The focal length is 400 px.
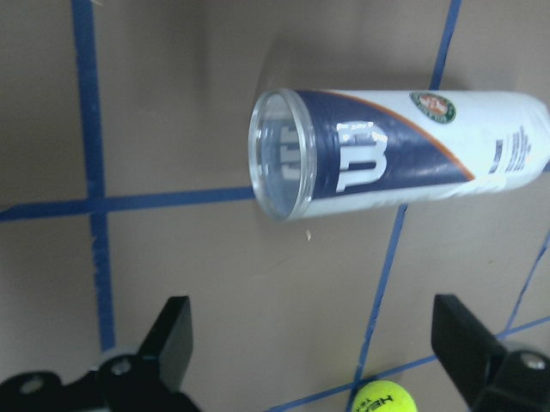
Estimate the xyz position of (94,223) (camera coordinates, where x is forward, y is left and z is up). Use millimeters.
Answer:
(240, 112, -11)

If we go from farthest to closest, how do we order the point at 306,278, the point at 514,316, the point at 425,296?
the point at 514,316, the point at 425,296, the point at 306,278

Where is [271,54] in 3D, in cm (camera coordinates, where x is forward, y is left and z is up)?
(24.2, 0.7, 9.0)

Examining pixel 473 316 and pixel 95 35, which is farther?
pixel 95 35

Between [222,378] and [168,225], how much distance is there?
15.9 centimetres

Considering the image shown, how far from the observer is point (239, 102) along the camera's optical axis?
24.6cm

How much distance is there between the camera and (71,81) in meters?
0.205

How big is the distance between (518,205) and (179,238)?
34.6cm

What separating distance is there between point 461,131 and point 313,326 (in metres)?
0.212

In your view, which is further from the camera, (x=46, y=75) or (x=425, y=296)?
(x=425, y=296)

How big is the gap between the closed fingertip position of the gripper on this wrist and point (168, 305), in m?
0.056

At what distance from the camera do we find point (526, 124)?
10.26 inches

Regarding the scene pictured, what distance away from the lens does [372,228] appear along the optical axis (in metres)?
0.340

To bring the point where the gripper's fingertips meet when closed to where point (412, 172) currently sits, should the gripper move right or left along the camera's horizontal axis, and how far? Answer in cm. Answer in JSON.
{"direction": "right", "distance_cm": 6.1}

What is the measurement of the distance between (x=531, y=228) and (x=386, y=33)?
12.06 inches

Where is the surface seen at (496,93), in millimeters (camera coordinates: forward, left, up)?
(270, -144, 74)

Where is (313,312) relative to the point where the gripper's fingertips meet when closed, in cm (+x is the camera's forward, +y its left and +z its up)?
(19.5, -1.6, -5.7)

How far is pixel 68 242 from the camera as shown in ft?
0.782

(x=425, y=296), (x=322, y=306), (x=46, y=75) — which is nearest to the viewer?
(x=46, y=75)

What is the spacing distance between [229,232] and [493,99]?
0.197 metres

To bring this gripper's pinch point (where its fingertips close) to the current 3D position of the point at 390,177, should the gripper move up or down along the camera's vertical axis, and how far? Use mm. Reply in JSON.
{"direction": "up", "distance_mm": 54}

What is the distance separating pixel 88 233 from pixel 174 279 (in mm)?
67

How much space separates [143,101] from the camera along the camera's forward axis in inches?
8.78

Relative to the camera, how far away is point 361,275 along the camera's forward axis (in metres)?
0.359

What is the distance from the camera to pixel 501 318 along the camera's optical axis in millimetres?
505

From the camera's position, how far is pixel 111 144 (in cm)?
22.5
